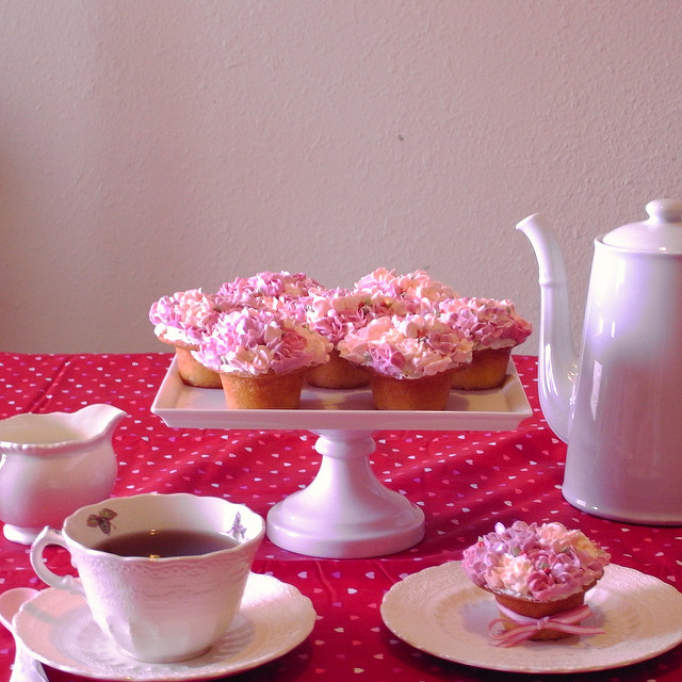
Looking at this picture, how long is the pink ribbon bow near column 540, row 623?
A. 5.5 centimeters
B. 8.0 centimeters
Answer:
A
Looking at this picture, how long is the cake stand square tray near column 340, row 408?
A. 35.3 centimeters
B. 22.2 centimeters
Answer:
B
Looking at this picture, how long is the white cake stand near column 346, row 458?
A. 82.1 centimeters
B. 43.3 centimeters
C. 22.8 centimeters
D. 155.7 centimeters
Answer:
C
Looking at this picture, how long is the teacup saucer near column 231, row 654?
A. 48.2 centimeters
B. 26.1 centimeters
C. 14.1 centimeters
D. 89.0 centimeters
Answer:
C
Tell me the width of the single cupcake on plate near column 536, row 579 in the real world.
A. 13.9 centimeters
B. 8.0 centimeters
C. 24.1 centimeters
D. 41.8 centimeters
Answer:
B
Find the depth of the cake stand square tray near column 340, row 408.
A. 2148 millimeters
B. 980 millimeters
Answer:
B
